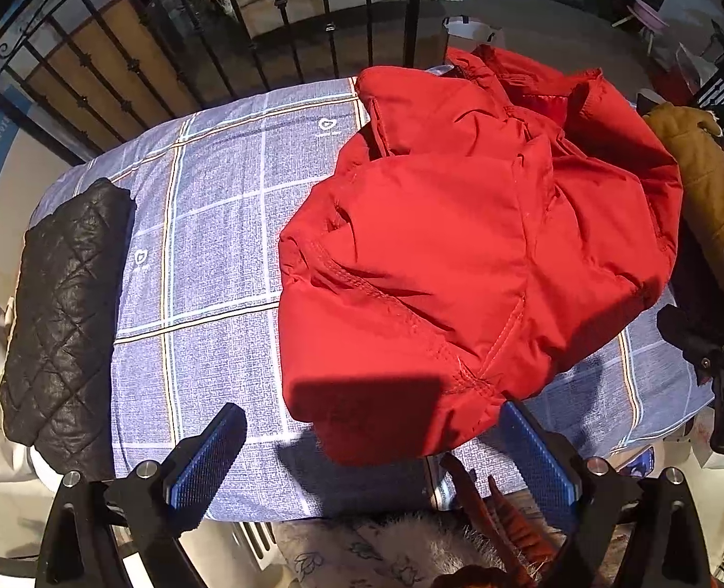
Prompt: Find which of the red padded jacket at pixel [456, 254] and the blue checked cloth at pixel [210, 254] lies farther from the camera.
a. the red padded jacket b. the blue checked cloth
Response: b

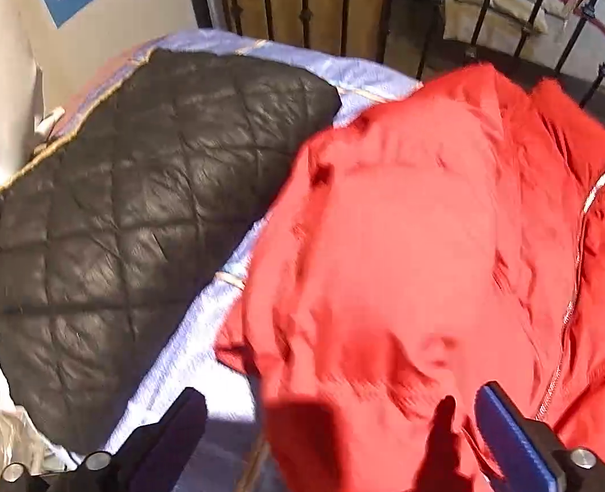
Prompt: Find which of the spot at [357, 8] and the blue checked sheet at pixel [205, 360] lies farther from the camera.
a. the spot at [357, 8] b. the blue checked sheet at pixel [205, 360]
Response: a

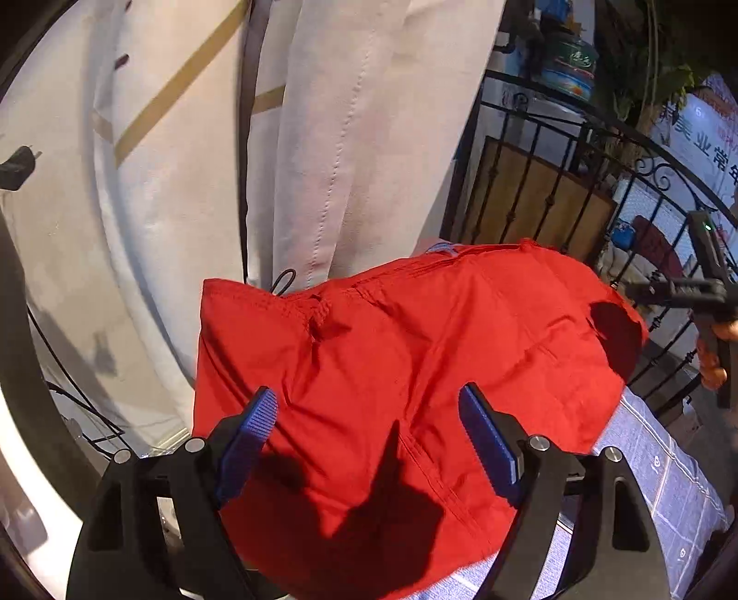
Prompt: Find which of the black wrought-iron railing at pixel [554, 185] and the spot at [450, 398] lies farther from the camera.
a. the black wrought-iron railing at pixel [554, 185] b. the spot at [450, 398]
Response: a

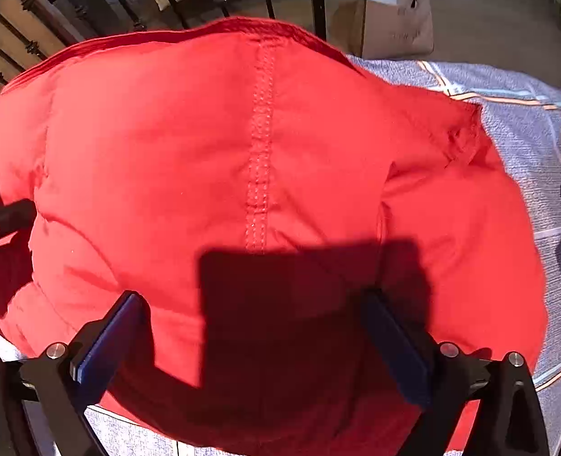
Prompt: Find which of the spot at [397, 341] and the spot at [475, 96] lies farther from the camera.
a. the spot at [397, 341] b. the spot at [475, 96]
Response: b

